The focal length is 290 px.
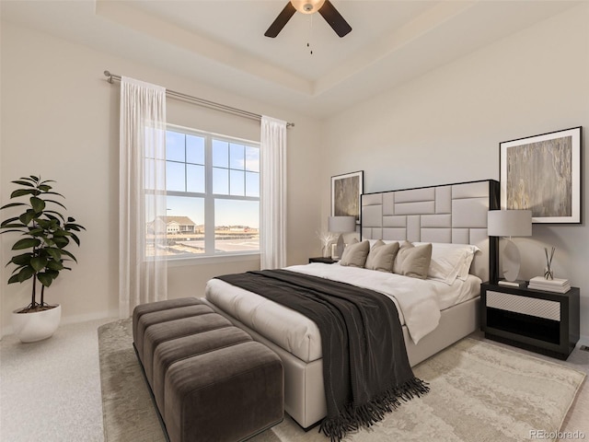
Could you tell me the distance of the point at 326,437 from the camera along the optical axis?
1.55 metres

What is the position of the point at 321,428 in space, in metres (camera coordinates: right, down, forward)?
(0.15, 1.16, 1.59)

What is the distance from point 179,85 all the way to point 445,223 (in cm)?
394

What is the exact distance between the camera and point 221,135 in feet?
14.4

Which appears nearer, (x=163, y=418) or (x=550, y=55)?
(x=163, y=418)

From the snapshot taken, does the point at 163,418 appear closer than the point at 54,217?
Yes

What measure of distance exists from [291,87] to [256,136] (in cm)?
94

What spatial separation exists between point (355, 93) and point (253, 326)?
3861 millimetres

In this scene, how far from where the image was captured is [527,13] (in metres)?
2.78

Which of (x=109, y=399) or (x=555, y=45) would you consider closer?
(x=109, y=399)

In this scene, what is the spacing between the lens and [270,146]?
15.6 feet

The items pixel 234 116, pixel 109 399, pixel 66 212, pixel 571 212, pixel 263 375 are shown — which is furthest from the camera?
pixel 234 116

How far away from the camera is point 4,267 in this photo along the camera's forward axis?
291 centimetres

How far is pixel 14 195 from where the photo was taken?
2.69 m

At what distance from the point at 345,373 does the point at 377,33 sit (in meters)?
3.65

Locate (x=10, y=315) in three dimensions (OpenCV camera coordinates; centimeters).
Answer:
(-293, 97, 295)

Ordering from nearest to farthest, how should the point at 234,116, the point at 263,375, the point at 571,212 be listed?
the point at 263,375 < the point at 571,212 < the point at 234,116

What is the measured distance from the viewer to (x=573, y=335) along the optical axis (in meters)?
2.43

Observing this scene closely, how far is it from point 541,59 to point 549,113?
574mm

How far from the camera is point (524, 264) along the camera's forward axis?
2.97 meters

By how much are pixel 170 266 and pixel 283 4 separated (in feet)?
11.2

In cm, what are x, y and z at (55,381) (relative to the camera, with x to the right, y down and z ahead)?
(-174, 117, 208)

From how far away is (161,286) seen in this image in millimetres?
3693
